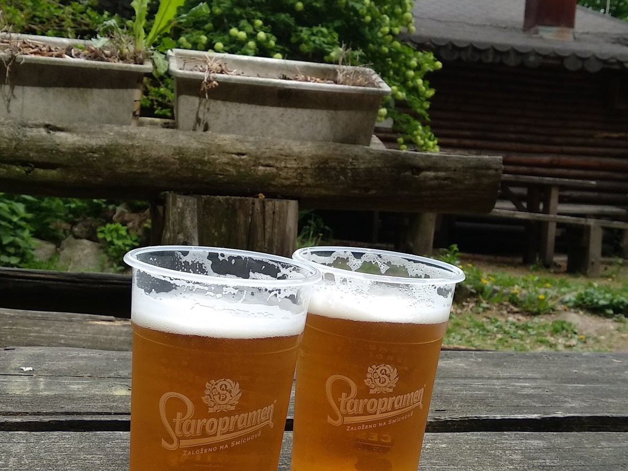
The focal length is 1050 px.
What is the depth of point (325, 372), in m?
1.292
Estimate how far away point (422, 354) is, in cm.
129.3
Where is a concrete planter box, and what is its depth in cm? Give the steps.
Pixel: (274, 98)
Endpoints: (175, 88), (378, 108)
Size in pixels = √((378 - 175)² + (108 - 88)²) = 204 px
Real size ≈ 39.3 cm
Depth = focal length × real size / size in pixels = 1050 × 39.3 / 204 = 202.3 cm
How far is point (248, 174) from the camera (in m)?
1.987
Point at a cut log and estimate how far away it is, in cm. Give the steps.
Pixel: (230, 223)
Endpoints: (165, 216), (295, 228)
Size in pixels = √((295 - 165)² + (228 - 216)²) = 131 px
Real size ≈ 24.9 cm
Depth = focal length × real size / size in pixels = 1050 × 24.9 / 131 = 199.6 cm
